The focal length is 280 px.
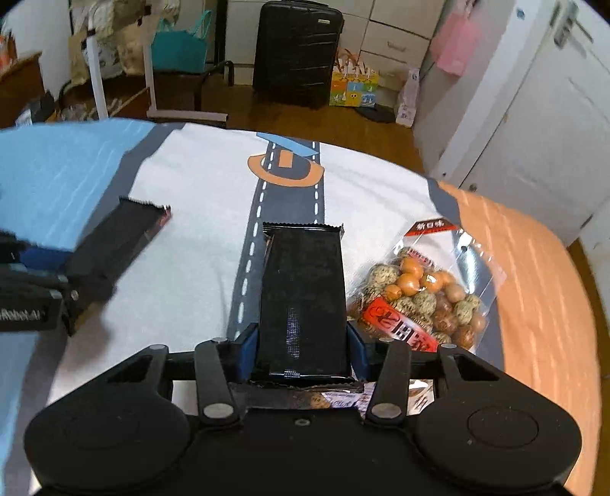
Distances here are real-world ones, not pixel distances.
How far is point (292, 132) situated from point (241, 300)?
1.09m

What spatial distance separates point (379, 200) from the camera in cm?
25.9

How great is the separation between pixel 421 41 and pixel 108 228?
5.318 feet

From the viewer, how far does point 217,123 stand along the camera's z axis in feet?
3.42

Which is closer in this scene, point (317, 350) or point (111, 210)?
point (317, 350)

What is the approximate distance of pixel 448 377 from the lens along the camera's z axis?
0.222 ft

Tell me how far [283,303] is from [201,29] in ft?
4.68

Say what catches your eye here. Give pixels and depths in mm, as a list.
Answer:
- black suitcase (296, 53): 1007 mm

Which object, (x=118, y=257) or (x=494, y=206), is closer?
(x=118, y=257)

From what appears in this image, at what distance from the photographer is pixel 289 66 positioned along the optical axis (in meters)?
1.06

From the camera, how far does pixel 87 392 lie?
0.171ft

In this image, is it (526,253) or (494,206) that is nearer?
(526,253)

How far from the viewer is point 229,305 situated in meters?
0.18

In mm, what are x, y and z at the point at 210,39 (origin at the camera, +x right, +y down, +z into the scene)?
(-478, -1182, 1084)

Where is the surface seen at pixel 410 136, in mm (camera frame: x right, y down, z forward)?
(561, -668, 1287)

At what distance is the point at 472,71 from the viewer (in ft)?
2.37

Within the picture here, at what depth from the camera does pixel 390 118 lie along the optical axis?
4.348ft

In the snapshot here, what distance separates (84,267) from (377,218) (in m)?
0.24
